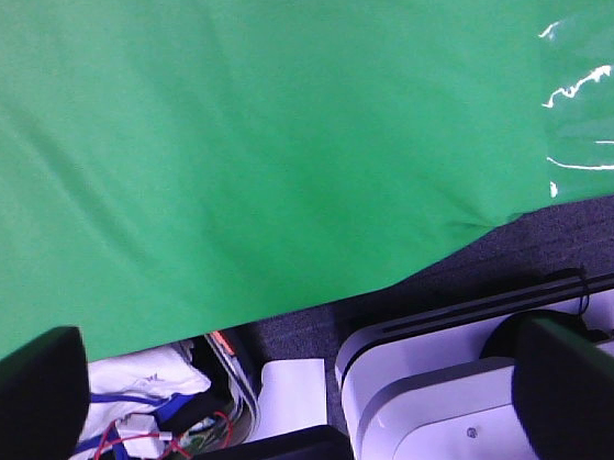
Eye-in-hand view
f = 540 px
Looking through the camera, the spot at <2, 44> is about 31.3 centimeters away.
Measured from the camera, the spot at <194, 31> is 31.5 centimeters away.
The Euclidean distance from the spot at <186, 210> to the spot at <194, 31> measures 10.5 centimeters.
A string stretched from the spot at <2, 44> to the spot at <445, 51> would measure 25.8 centimeters.
